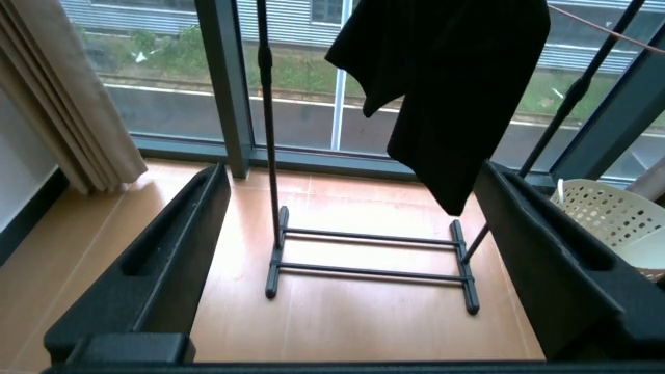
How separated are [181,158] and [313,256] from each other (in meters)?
0.847

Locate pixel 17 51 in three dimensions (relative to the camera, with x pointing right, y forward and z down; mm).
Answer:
(-968, 1055, -408)

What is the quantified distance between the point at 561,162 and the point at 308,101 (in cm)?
123.1

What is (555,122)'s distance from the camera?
32.78 inches

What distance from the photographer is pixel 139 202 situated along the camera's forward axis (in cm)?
151.5

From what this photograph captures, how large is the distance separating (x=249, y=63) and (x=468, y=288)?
1221 millimetres

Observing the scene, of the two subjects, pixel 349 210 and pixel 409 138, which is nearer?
pixel 409 138

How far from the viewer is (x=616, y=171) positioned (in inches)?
64.20

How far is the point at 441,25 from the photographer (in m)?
0.645

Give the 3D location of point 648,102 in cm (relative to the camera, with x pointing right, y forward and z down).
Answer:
(111.0, 116.0, -27.7)

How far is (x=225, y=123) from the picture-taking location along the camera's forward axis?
1388mm

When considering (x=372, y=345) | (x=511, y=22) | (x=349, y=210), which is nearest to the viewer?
(x=511, y=22)

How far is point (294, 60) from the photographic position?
53.02 inches

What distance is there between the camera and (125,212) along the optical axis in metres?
1.470

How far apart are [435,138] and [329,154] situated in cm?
95.9

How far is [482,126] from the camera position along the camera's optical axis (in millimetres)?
646

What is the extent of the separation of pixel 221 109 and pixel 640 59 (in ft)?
5.110

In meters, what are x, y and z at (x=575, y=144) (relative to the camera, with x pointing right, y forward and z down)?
(1.111, 1.506, -0.171)

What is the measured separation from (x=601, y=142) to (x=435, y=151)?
104.6 centimetres

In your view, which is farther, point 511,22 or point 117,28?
point 117,28

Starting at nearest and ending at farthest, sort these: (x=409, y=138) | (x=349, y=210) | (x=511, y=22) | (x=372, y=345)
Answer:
(x=511, y=22), (x=409, y=138), (x=372, y=345), (x=349, y=210)

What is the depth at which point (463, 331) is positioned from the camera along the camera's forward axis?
1.185 m

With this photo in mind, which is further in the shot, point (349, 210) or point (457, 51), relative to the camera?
point (349, 210)
